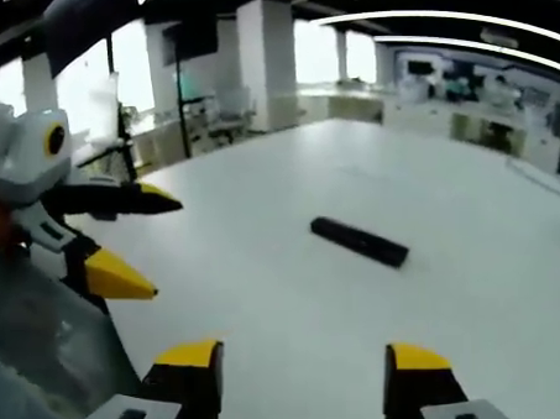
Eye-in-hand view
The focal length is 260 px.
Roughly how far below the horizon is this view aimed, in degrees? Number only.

29

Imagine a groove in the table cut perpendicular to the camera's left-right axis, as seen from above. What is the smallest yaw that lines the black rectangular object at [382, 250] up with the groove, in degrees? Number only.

44

